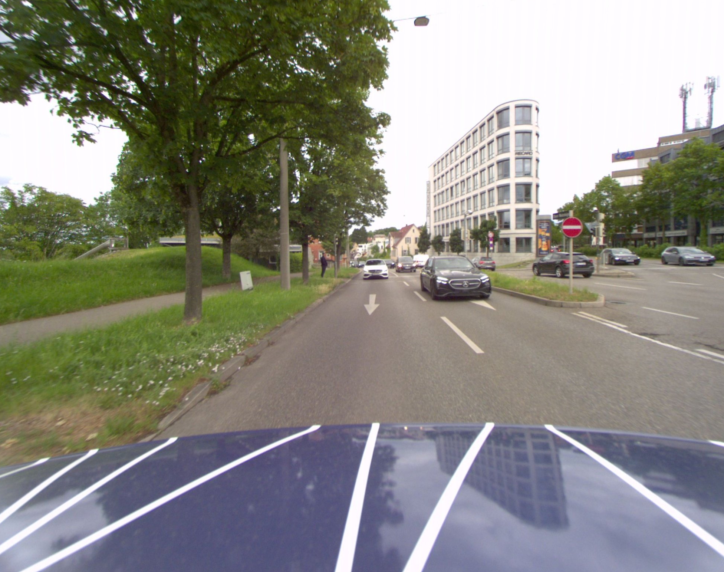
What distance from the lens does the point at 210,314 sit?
8.48 meters

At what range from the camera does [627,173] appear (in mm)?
65458

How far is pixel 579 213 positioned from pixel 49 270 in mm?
88320

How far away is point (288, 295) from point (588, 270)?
15.0 metres

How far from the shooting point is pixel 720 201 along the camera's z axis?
34.7 metres

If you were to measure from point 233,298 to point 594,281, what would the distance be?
1740 centimetres

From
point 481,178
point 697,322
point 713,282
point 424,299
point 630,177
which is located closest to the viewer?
point 697,322

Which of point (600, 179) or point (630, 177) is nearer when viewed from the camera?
point (600, 179)

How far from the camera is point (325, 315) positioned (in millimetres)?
9720

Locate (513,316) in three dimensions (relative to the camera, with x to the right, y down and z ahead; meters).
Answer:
(3.92, 0.77, 8.63)

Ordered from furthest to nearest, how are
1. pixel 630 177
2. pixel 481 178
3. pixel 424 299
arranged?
pixel 630 177, pixel 481 178, pixel 424 299

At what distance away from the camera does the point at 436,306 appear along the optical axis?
10823 mm

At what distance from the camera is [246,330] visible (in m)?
7.06

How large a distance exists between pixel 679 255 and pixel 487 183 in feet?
88.6

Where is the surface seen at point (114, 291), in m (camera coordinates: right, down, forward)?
(-8.53, 0.15, 12.16)

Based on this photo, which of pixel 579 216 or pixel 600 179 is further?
pixel 579 216

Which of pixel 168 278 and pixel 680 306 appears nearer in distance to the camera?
pixel 680 306

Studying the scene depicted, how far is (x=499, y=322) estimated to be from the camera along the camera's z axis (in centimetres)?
802

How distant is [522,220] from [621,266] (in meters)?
27.2

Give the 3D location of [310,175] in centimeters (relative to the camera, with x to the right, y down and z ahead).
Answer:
(-204, -444, 1328)

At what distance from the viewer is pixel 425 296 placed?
1358cm

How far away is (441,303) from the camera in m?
11.6

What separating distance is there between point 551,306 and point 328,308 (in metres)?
6.58
